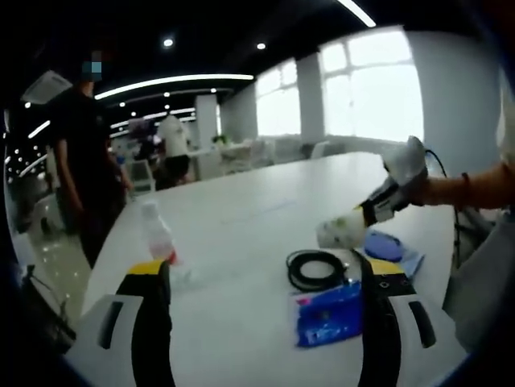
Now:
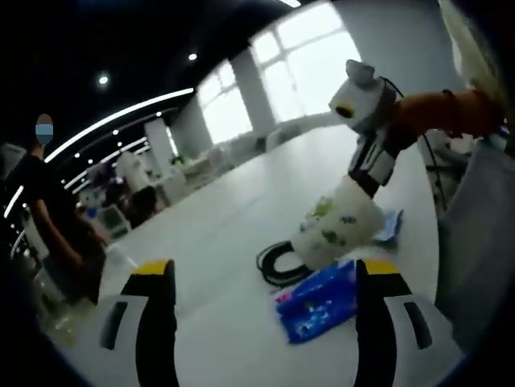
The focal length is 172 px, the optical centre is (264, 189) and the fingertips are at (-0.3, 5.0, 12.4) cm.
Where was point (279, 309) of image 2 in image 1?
[296, 311]
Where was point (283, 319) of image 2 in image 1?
[297, 322]
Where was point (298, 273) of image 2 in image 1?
[322, 283]
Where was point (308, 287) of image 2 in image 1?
[329, 298]
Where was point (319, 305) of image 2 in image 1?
[335, 317]
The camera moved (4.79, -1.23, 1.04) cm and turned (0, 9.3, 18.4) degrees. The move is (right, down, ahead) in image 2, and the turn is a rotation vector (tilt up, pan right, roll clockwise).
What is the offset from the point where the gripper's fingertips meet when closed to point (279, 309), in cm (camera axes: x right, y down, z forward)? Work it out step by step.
Match in image 1: (296, 311)
Lens distortion: too large to triangulate
Depth by eye: about 18.5 cm
Right of the camera: about 2.0 cm
Down from the camera: about 15.8 cm
From the fingertips = (right, down, depth) - fingertips = (2.0, 15.8, 18.5) - (-0.3, 5.0, 12.4) = (2.3, 10.8, 6.1) cm
If I closed now, would that point be between the fingertips? no
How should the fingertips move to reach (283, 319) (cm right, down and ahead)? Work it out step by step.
Match in image 1: (297, 322)
Lens distortion: too large to triangulate
Depth by eye: about 18.4 cm
Right of the camera: about 2.6 cm
Down from the camera: about 17.8 cm
From the fingertips = (right, down, depth) - fingertips = (2.6, 17.8, 18.4) - (-0.3, 5.0, 12.4) = (2.9, 12.8, 6.0) cm
If I closed now, would that point be between the fingertips? no
